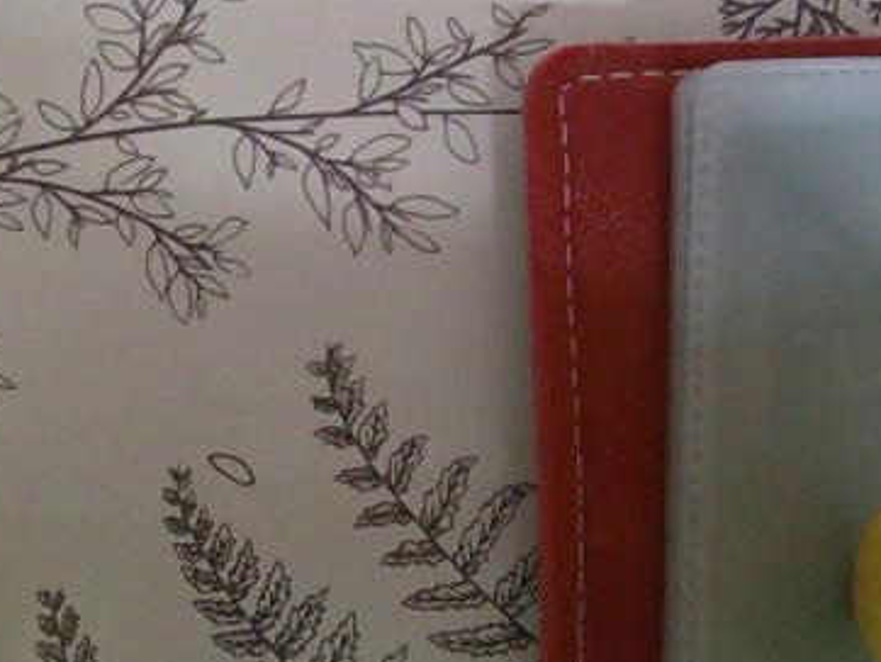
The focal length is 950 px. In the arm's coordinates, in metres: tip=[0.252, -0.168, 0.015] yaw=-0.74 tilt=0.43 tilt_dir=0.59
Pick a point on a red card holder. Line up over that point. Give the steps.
Red card holder: at (599, 101)
Spot straight below the gripper: (374, 542)
Error right in the image ≈ 0.021 m
Error up in the image ≈ 0.045 m
Image right, in the arm's axes = (cos(yaw), sin(yaw)) = (cos(-0.74), sin(-0.74)) = (0.738, -0.674)
Image up, in the arm's axes = (-sin(yaw), cos(yaw)) = (0.674, 0.738)
Move = error right × image right + error up × image up = 0.021 × (0.738, -0.674) + 0.045 × (0.674, 0.738) = (0.046, 0.019) m
Target = tip + move = (0.252, -0.168) + (0.046, 0.019) = (0.298, -0.149) m
Length of the move = √(0.046² + 0.019²) = 0.050 m
Already lined up (within 0.02 m)? 0.050 ≥ 0.02, so no
